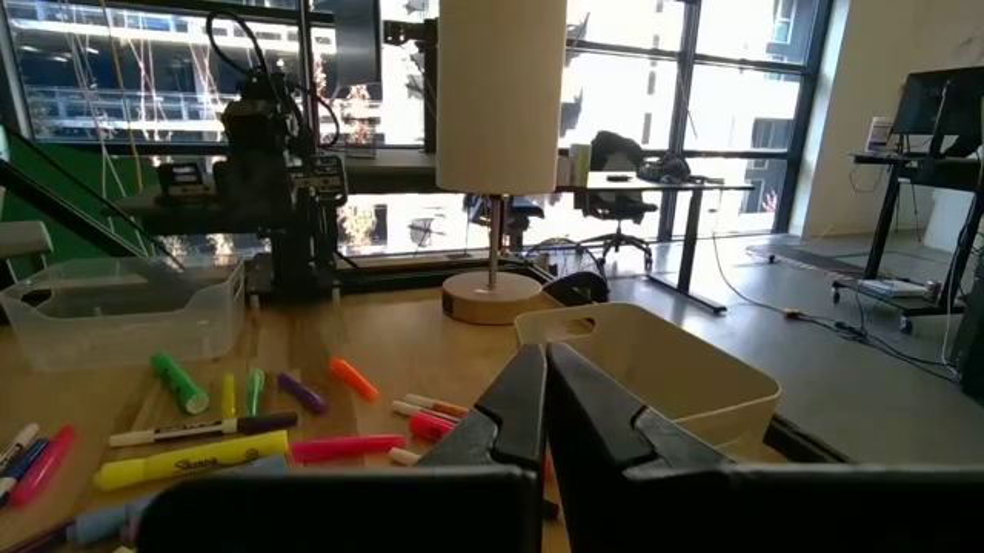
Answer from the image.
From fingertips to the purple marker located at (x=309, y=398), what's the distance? Approximately 15.6 inches.
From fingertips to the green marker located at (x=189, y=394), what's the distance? Approximately 17.5 inches.
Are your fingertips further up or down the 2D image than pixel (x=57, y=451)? Up.
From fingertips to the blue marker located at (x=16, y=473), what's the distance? Approximately 17.0 inches.
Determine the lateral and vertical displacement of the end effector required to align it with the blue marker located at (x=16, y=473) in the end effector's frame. 13.6 inches to the left, 7.5 inches down.
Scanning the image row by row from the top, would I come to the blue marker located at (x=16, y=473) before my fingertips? No.
